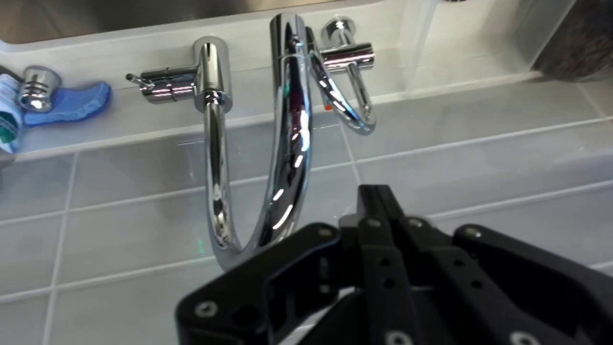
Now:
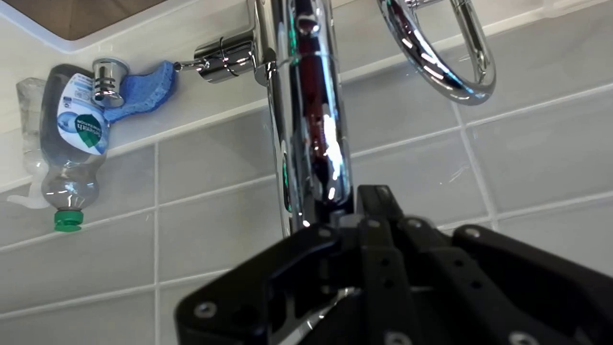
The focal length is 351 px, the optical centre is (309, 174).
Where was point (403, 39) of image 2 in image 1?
[320, 81]
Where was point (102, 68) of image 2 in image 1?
[35, 75]
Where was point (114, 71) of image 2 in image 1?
[47, 79]
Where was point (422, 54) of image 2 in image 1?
[333, 93]
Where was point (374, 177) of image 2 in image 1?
hidden
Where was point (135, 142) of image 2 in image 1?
[51, 149]
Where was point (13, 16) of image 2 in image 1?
out of view
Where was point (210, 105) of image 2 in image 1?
[142, 124]
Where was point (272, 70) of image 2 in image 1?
[211, 98]
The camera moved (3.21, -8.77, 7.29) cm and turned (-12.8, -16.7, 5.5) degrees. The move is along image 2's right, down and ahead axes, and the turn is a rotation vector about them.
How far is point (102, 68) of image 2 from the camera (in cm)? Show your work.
In image 1: (35, 75)
Lens distortion: small
Corrected for the turn = (35, 75) rotated by (12.8, 16.7, -5.5) degrees = (148, 29)
Disparity in x = 148 − 102 = 46 px
Pixels from centre = 148 − 309 = -161 px
Depth = (focal length × move right − pixels from centre × move ahead) ÷ disparity = (351 × 3.21 − (-161) × 7.29) ÷ 46 = (1126.71 − (-1173.69)) ÷ 46 = 2300.4 ÷ 46 = 50.0 cm
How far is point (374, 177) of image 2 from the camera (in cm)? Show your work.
In image 1: hidden, so can't triangulate
Depth ≈ 40.4 cm
